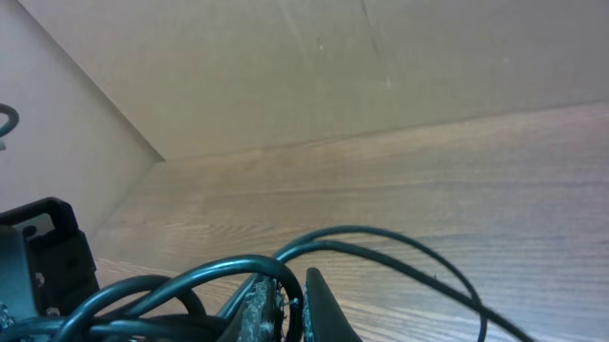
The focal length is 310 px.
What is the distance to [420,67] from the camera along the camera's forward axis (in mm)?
547

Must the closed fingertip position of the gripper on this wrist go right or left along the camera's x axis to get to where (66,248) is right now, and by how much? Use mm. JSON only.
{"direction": "left", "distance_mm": 130}

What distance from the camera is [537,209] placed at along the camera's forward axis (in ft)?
1.345

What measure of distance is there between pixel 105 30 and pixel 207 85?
28.9 centimetres

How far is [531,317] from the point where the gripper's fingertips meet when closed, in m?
0.368

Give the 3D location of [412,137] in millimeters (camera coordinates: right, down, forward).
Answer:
(220, -64, 614)

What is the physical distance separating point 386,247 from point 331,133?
33.4 centimetres

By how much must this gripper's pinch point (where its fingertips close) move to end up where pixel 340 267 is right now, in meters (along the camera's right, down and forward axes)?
(0.060, 0.119, 0.387)

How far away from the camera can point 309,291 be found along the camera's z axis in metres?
0.075

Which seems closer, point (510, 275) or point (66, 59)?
point (510, 275)

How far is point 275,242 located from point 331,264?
132mm

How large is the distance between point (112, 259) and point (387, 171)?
72.5 cm

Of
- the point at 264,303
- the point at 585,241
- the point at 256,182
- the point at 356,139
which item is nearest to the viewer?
the point at 264,303

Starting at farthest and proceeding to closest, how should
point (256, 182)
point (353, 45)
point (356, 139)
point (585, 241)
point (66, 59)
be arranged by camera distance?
point (66, 59) → point (256, 182) → point (356, 139) → point (353, 45) → point (585, 241)

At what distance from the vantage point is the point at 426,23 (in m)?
0.492

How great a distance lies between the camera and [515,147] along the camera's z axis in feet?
1.614

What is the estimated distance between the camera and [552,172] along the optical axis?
435mm

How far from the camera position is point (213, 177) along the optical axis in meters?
0.856

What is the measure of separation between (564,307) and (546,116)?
32.2cm

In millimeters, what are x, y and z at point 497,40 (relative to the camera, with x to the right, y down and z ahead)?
(304, -201, 476)

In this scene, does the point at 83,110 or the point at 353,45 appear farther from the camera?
the point at 83,110

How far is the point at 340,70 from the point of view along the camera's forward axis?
0.606 metres

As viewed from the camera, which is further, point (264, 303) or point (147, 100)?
point (147, 100)

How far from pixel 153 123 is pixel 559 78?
0.986 m

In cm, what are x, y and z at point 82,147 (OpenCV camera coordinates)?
(-66.5, -6.5, 92.7)

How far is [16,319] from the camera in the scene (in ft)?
0.364

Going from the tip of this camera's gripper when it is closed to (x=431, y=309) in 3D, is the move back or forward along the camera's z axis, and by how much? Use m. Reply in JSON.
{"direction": "forward", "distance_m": 0.288}
